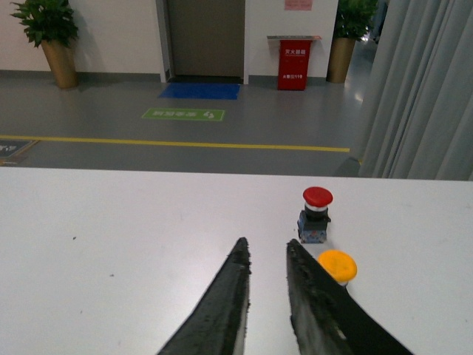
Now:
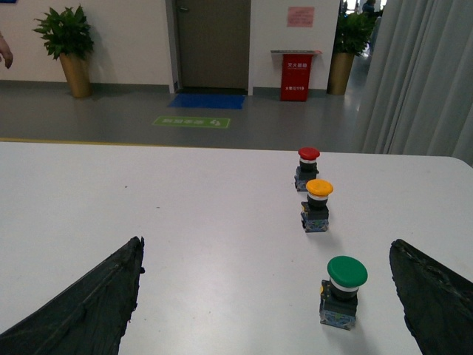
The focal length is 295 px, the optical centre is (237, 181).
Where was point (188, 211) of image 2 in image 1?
[154, 280]
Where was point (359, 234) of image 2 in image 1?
[387, 318]
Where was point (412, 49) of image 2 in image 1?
[429, 38]
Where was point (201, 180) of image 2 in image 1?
[177, 225]
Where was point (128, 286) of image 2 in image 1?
on the gripper
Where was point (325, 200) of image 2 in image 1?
[343, 283]
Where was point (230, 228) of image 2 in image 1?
hidden
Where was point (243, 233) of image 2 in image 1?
hidden
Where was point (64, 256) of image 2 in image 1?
out of view
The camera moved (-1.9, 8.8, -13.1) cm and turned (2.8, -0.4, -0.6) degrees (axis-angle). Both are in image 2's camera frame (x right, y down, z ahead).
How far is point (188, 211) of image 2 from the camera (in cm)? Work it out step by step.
Match in image 1: (154, 280)
Lens distortion: small
Without the rotation = (154, 280) rotated by (-2.8, 0.4, 0.6) degrees = (154, 295)
Shift in y = 295 - 211 = 84 px
Pixels from centre = 295 - 181 = 114 px
Depth = (focal length × move down - pixels from centre × move ahead) / shift = (295 × 8.8 - 114 × (-13.1)) / 84 = (2596 - (-1493.4)) / 84 = 4089.4 / 84 = 48.7 cm
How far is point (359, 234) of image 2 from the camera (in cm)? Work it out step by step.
Match in image 1: (387, 318)
Lens distortion: small
Without the rotation = (387, 318) rotated by (-2.8, 0.4, 0.6) degrees = (392, 338)
Shift in y = 338 - 234 = 104 px
Pixels from centre = 338 - 181 = 157 px
Depth = (focal length × move down - pixels from centre × move ahead) / shift = (295 × 8.8 - 157 × (-13.1)) / 104 = (2596 - (-2056.7)) / 104 = 4652.7 / 104 = 44.7 cm
